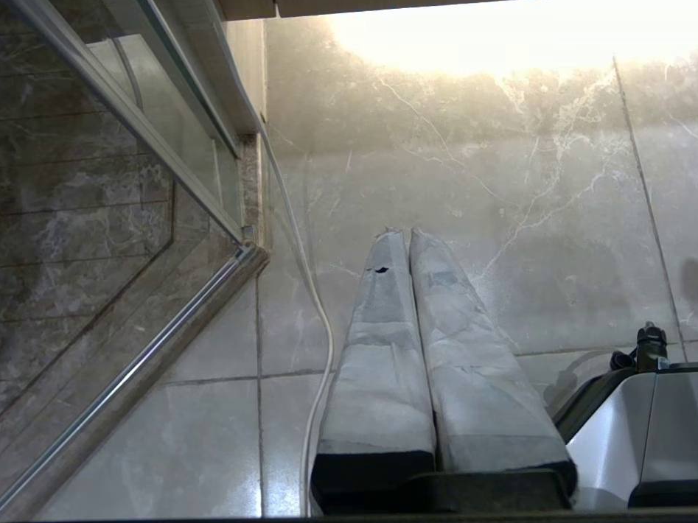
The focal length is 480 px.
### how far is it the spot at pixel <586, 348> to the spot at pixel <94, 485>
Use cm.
60.5 centimetres.

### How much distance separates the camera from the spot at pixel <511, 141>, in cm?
66.2 centimetres.

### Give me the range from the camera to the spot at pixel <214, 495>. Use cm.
54.2 centimetres.

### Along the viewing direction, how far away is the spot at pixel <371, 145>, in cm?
67.1 centimetres.

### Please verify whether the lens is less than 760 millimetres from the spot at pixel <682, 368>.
Yes.

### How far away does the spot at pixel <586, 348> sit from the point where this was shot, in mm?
583 millimetres.

